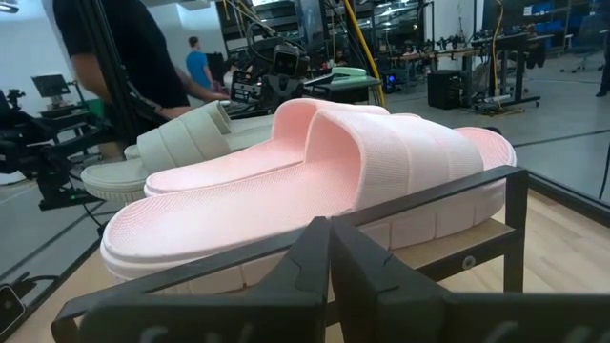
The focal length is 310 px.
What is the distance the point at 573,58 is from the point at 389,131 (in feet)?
21.04

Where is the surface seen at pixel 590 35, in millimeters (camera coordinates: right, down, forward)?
(4287, -2054, 4560)

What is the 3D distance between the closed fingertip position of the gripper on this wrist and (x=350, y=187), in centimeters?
7.1

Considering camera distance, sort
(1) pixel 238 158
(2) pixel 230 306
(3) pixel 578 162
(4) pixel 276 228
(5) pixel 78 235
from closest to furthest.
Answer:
(2) pixel 230 306, (4) pixel 276 228, (1) pixel 238 158, (5) pixel 78 235, (3) pixel 578 162

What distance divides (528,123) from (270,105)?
3.92m

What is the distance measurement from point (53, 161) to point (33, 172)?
4.9cm

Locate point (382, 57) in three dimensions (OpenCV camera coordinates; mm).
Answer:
(1317, -1912, 5069)

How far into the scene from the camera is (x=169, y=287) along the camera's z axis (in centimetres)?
11.6

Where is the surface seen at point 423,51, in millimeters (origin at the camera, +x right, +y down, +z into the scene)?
(1881, -1894, 4773)

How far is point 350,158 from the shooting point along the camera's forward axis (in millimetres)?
196

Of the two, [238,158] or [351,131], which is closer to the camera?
[351,131]

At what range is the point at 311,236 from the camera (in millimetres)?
87

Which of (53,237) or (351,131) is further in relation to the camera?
(53,237)

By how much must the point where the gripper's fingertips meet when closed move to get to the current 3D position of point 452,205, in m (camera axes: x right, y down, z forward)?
(0.064, -0.003, 0.044)

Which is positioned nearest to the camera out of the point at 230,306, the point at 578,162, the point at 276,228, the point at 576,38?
the point at 230,306

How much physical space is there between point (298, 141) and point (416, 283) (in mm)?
216

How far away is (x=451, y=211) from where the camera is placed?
0.15 m

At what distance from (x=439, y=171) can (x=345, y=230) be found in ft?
0.28

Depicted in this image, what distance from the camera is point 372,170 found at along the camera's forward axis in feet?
0.47

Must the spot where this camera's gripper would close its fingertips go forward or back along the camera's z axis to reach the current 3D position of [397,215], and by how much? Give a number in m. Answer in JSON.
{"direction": "forward", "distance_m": 0.036}

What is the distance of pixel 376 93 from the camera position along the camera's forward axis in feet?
3.53

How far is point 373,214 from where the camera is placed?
13.7cm

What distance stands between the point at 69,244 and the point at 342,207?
2.070ft

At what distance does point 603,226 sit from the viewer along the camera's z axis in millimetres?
372

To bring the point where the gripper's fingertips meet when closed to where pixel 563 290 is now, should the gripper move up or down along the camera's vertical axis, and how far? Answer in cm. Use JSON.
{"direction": "down", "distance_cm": 9.4}

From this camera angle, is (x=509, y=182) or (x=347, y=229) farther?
(x=509, y=182)

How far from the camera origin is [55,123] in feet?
2.61
